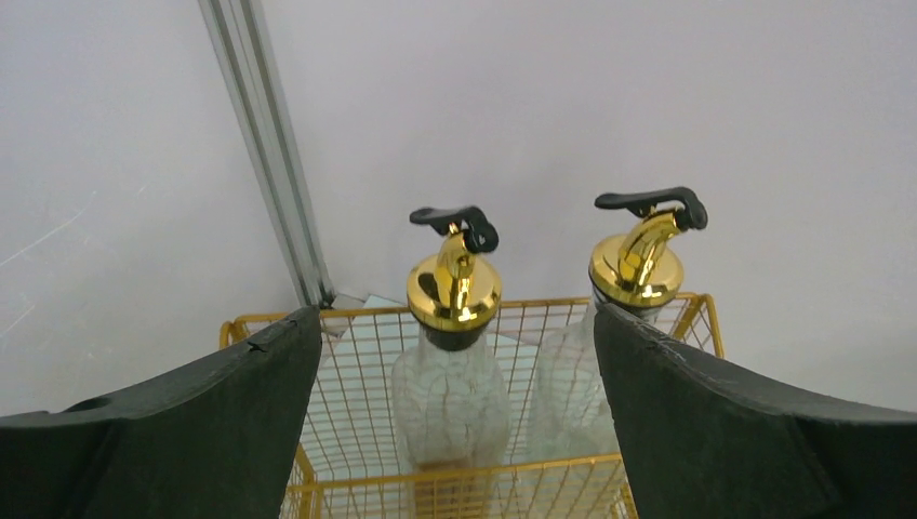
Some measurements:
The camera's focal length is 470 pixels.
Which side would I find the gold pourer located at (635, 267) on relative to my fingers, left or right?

right

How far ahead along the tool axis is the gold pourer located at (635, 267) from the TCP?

2.8 cm

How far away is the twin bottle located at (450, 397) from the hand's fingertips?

6.4 cm

